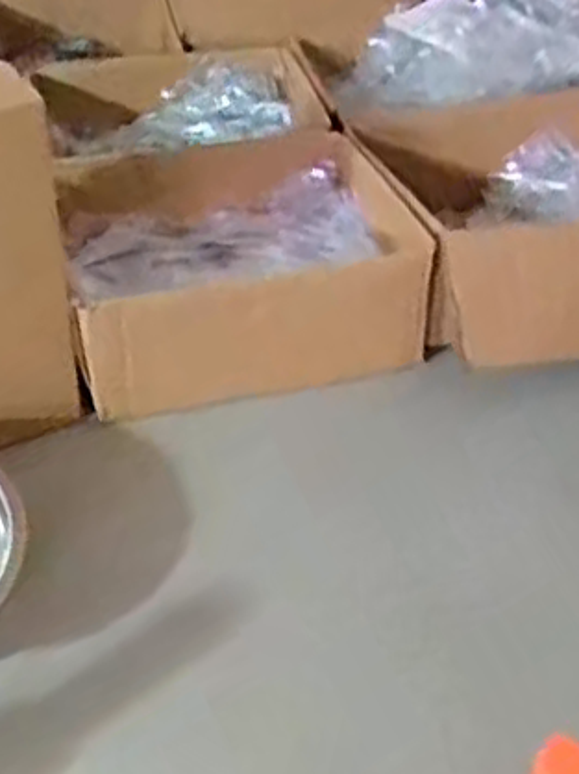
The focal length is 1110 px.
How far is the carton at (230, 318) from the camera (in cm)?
109.1
